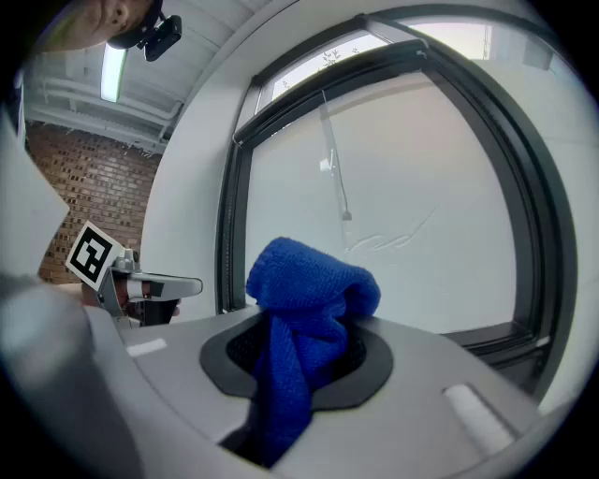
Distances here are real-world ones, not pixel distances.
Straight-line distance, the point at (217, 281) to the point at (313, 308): 575 mm.
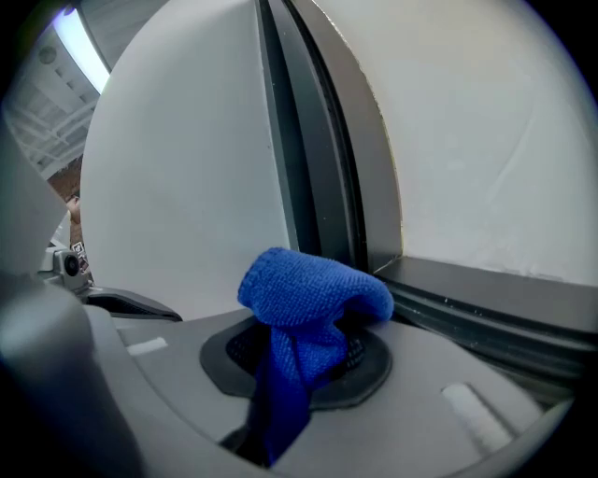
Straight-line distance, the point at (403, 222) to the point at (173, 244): 256 mm.
